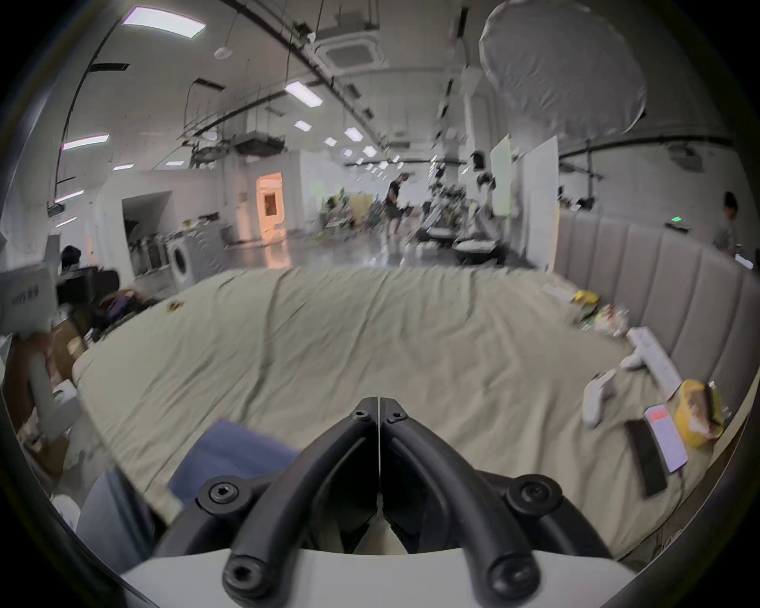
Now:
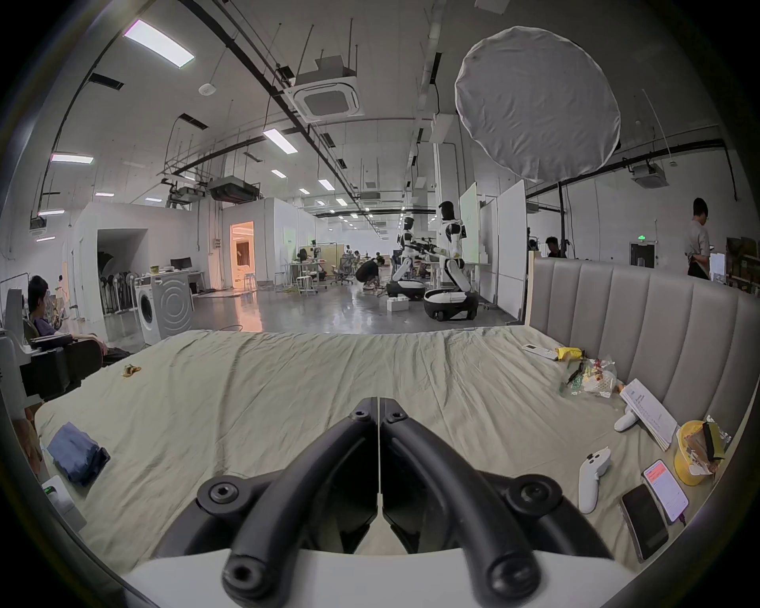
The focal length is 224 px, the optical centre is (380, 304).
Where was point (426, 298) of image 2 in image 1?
[455, 246]
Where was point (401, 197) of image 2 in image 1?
[431, 147]
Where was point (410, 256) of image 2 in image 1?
[440, 205]
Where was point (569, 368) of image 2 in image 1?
[584, 309]
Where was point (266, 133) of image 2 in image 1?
[288, 87]
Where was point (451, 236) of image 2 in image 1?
[481, 187]
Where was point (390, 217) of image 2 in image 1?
[420, 167]
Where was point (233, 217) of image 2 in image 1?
[259, 171]
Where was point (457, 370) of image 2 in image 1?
[480, 296]
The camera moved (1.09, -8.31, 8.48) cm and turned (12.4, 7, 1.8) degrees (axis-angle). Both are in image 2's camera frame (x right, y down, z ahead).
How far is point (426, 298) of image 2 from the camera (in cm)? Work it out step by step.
In image 1: (455, 246)
Lens distortion: small
Corrected for the turn = (455, 246) rotated by (-12.4, -7, -1.8) degrees = (423, 295)
Disparity in x = 423 - 426 = -3 px, too small to triangulate
Depth by eye ~ 296.8 cm
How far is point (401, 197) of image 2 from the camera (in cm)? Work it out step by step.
In image 1: (431, 147)
Lens distortion: too large to triangulate
Depth by eye ~ 716.9 cm
